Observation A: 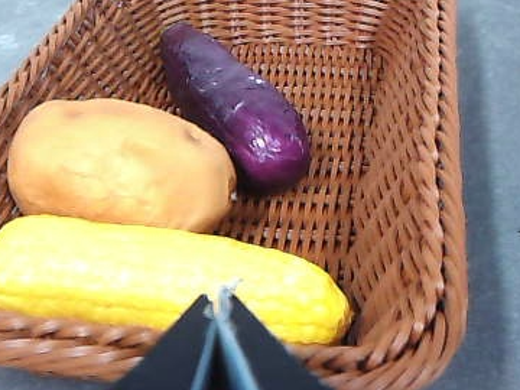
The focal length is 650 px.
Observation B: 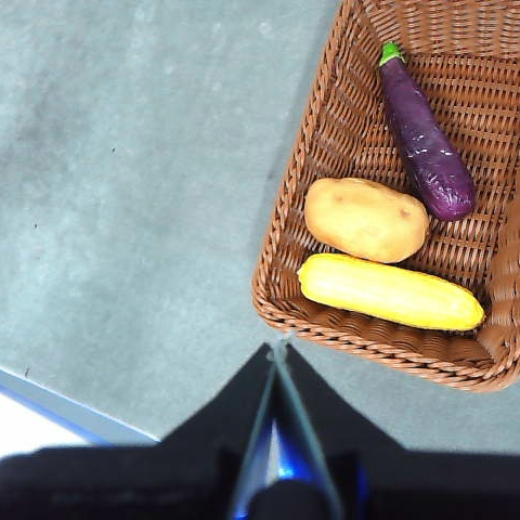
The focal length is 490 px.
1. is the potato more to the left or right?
right
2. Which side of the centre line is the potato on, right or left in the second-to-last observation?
left
